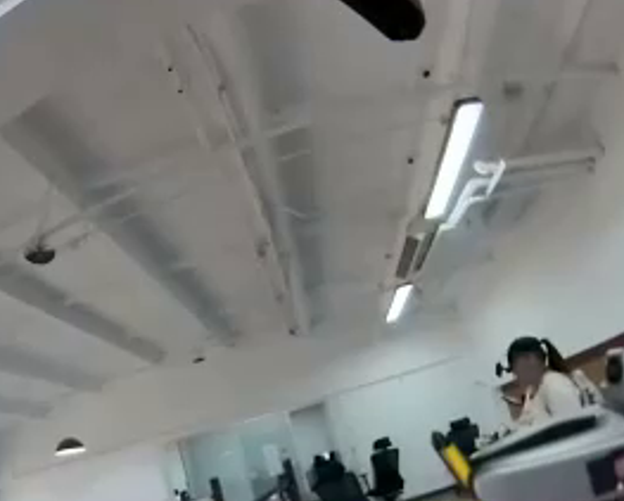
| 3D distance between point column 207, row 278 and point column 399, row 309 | 2.74 m |
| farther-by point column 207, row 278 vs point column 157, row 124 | 1.90 m |
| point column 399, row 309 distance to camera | 5.21 m |
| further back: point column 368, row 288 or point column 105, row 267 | point column 368, row 288 |
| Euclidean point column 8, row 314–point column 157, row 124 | 3.08 m |
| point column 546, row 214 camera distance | 4.02 m |
